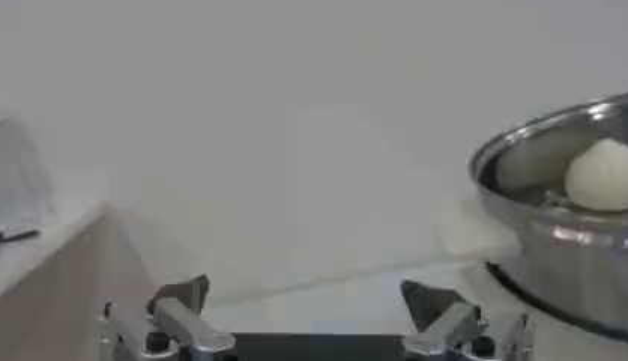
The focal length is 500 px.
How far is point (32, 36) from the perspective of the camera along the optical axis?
69.0 cm

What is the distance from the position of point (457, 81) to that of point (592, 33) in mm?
171

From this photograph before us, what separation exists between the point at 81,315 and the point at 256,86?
490mm

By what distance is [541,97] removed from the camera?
67.0 cm

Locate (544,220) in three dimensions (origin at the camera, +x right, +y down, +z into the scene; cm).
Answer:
(13.5, 2.3, 30.0)

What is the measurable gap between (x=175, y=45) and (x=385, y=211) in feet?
1.255

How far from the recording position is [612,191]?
16.60 inches

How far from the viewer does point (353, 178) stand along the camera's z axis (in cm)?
72.0

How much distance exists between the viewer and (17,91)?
71.4 cm

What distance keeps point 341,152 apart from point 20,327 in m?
0.634

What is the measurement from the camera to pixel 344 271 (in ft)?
2.483

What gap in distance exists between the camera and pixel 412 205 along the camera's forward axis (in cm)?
72.5

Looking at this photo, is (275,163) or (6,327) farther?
(6,327)

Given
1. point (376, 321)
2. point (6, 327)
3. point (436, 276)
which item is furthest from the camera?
point (6, 327)

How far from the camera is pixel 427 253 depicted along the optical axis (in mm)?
741

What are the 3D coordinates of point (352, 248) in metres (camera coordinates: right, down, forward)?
(0.056, 0.102, 0.749)

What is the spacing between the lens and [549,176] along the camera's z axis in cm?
48.0

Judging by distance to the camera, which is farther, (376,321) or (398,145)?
(398,145)

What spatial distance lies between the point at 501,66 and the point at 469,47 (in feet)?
0.161

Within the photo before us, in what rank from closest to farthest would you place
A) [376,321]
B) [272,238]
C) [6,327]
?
[376,321] < [272,238] < [6,327]

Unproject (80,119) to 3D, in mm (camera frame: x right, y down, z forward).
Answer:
(-352, -91, 721)

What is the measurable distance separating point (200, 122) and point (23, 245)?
287 mm

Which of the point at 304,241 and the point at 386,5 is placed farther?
the point at 304,241
